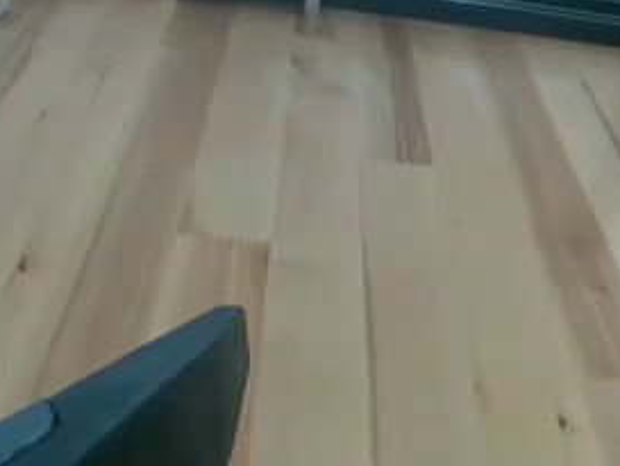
Distance of the point at (105, 430) from camera < 0.2 meters? Write 1 for yes and 0 for no.
1
Give an estimate of the distance between the point at (237, 460) and the point at (407, 453). Give it in m.
0.060
How far does the camera sit from the point at (407, 453)? Give it in m.
0.268
Find the distance between the point at (266, 71) and the point at (296, 21). Give it in m.
0.090
What's the depth to the point at (466, 144)? Give it in m.
0.443
Camera distance of the point at (151, 371)? Give it in m.
0.084
the point at (237, 460) further than 0.6 meters from cam
Write 1 for yes and 0 for no.
0
